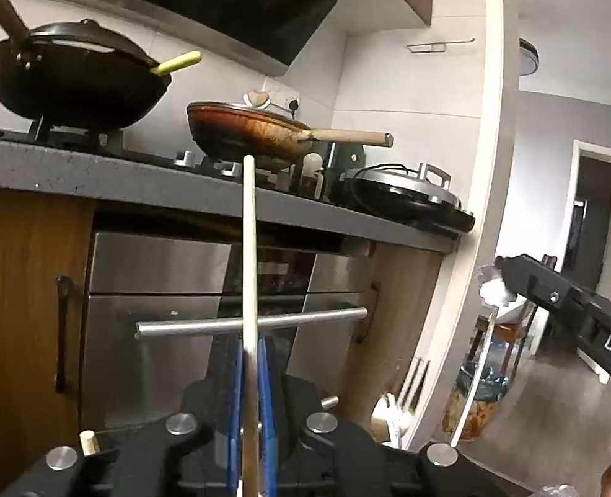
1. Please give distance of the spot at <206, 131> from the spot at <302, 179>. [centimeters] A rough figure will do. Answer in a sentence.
distance from the spot at <206, 131> to the spot at <302, 179> is roughly 44 cm
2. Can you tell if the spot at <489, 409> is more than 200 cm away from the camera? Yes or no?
no
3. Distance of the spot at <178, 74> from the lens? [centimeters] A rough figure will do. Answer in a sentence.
The distance from the camera to the spot at <178, 74> is 97 cm.
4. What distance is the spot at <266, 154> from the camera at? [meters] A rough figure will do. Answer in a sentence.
Along the camera's viewing axis, the spot at <266, 154> is 0.83 m out.
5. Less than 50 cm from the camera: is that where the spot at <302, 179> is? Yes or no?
no
